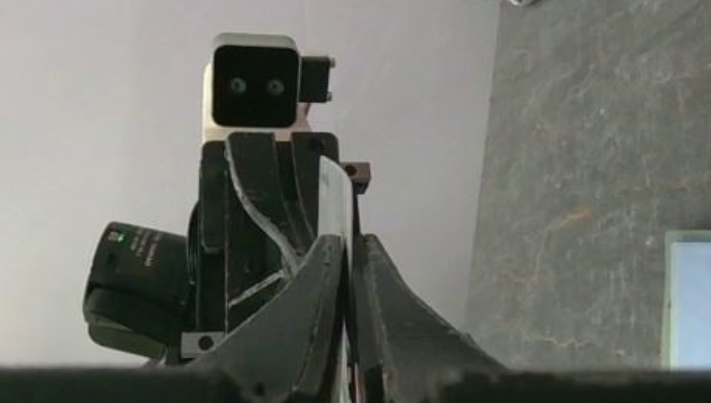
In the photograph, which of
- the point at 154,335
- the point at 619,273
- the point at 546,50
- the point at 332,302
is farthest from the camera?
the point at 546,50

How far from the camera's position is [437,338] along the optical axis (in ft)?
0.292

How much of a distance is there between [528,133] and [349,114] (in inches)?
9.51

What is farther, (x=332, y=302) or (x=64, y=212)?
(x=64, y=212)

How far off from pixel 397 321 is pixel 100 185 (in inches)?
28.24

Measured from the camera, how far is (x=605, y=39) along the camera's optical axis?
42.8 cm

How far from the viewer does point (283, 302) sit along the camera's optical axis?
0.338ft

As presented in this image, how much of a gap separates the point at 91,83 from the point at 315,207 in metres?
0.562

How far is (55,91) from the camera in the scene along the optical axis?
28.89 inches

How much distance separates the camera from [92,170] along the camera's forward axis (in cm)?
74.7

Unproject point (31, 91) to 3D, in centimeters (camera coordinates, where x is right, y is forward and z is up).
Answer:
(-35.7, 73.3, 12.2)

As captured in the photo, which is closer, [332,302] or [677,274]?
[332,302]

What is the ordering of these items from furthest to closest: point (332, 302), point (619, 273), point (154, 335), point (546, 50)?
point (546, 50), point (619, 273), point (154, 335), point (332, 302)

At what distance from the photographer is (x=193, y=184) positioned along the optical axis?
0.755 meters

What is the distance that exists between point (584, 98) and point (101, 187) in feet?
1.745

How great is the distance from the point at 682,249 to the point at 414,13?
0.507m

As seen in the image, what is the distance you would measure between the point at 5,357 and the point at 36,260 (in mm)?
117

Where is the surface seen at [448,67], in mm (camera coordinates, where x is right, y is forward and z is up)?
(105, 750, 151)

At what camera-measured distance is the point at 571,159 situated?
46.7 cm

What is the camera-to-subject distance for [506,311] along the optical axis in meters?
0.589

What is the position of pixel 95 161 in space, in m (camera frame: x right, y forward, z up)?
(-0.289, 0.746, 0.046)

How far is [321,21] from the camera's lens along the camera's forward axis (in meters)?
0.740

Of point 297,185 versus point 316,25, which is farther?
point 316,25
